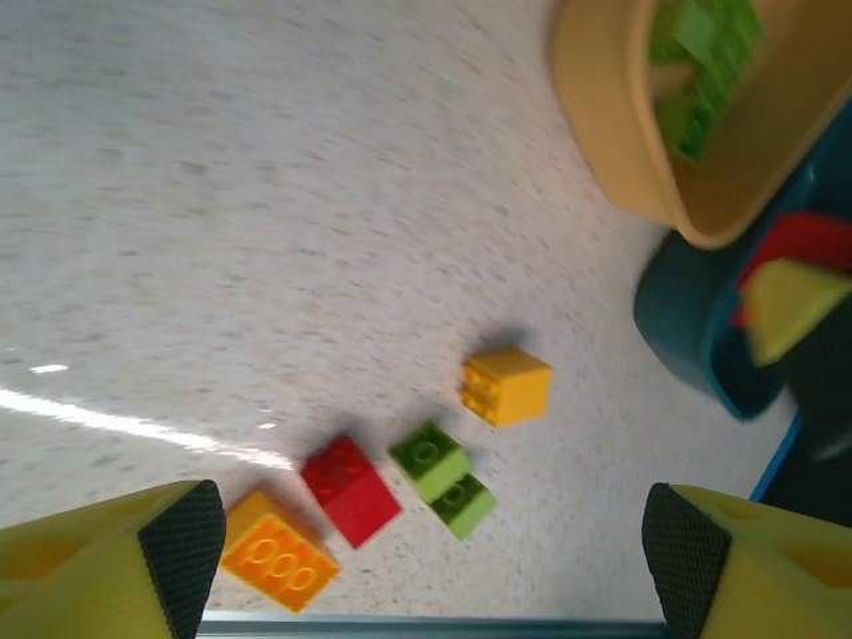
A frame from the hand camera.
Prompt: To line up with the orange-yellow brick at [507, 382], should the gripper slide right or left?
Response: Right.

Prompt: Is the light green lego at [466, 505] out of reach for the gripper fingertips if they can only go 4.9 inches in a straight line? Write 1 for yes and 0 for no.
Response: 1

